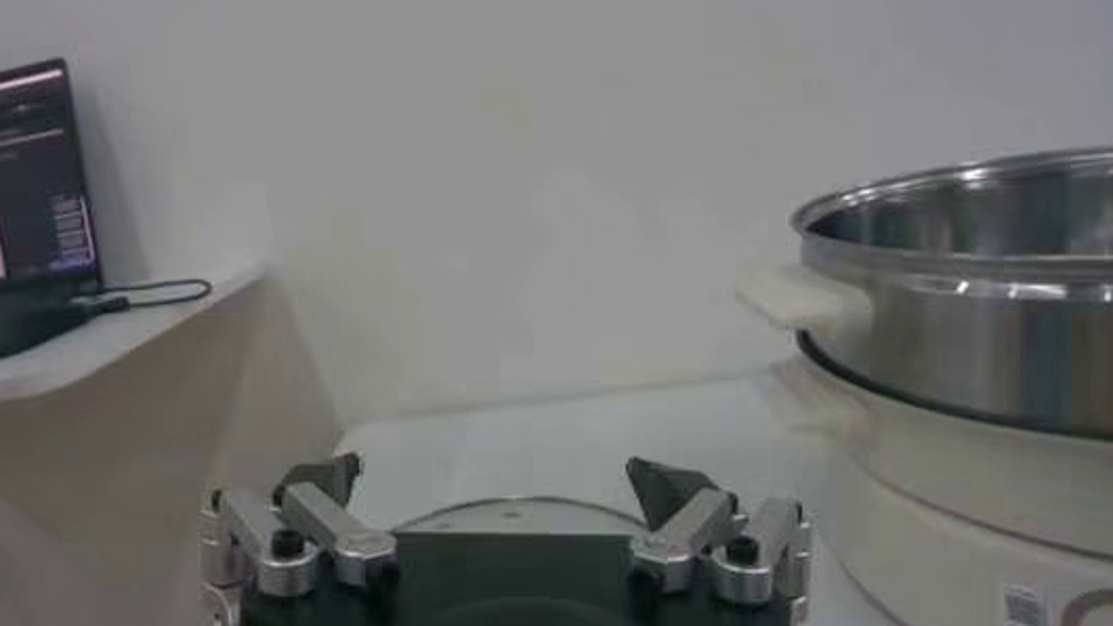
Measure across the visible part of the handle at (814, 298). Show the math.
Real size ≈ 6.2 cm
Edges: (740, 298), (866, 298)
Size in pixels = 866 - 740 = 126 px
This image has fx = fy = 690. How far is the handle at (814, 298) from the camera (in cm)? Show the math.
Distance = focal length * real size / size in pixels = 690 * 6.2 / 126 = 34.0 cm
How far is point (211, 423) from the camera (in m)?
0.841
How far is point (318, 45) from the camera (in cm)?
71.8
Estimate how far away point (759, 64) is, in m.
0.661
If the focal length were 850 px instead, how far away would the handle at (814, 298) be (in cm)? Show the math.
Distance = focal length * real size / size in pixels = 850 * 6.2 / 126 = 41.8 cm
